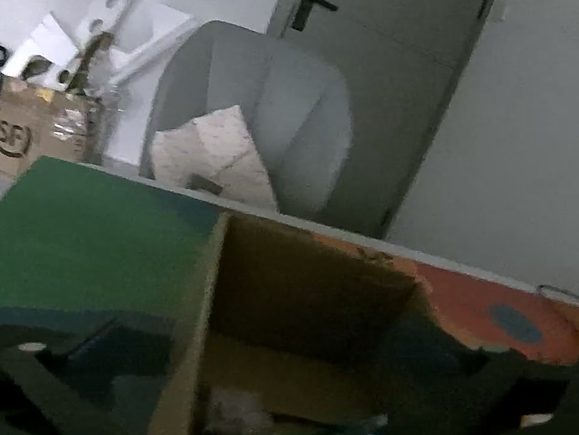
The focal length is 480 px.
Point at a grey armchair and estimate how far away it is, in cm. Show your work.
Pixel: (293, 98)
Edges: (156, 91), (350, 143)
Apparent size = √((350 − 156)² + (143 − 91)²) = 201 px
True size ≈ 46.3 cm
Distance from the camera = focal length × true size / apparent size = 480 × 46.3 / 201 = 110.6 cm
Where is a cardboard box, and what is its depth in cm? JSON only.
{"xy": [36, 121], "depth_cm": 162.8}
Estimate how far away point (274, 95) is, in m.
1.16
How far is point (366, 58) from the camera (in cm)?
195.0
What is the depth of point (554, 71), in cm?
138.5
